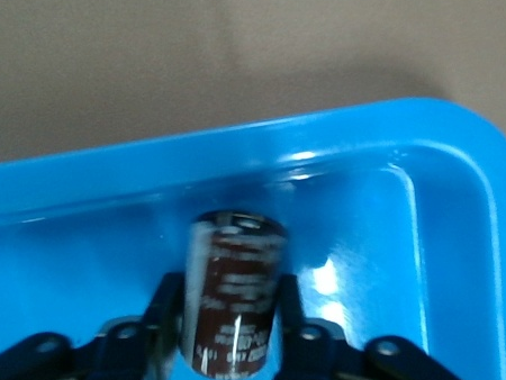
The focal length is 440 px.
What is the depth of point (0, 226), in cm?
14.7
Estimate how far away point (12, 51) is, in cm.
14.2
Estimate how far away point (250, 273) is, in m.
0.13
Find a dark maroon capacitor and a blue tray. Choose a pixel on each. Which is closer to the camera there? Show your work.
Dark maroon capacitor: at (235, 246), depth ≈ 12.8 cm
Blue tray: at (400, 196), depth ≈ 15.5 cm
Comparison: 12.8 < 15.5
Closer to the camera: dark maroon capacitor
